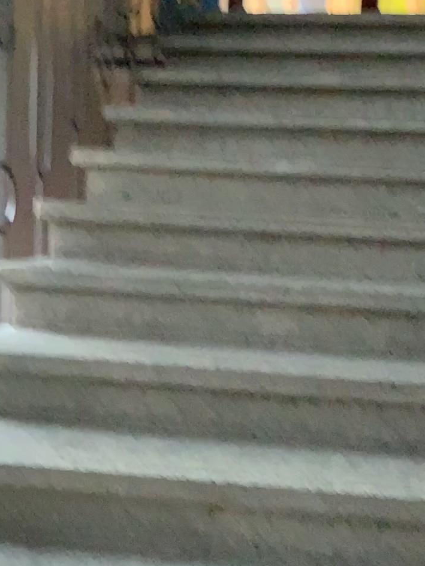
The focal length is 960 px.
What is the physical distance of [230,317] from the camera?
7.77 feet

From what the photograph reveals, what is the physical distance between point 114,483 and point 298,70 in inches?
91.4

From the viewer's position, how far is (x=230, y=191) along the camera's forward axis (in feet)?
9.68

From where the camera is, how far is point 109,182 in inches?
117

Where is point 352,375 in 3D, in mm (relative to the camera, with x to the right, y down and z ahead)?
(308, 204, 2110)

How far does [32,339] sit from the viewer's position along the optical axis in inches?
88.6

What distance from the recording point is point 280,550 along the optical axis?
68.1 inches

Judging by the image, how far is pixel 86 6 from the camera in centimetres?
308

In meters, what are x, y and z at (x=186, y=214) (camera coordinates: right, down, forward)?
(-0.08, -0.20, 2.86)

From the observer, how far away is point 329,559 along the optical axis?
1.72 meters

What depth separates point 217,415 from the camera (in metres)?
2.03

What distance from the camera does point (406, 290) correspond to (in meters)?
2.38

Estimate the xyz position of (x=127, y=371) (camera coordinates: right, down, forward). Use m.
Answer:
(-0.18, 0.19, 2.06)
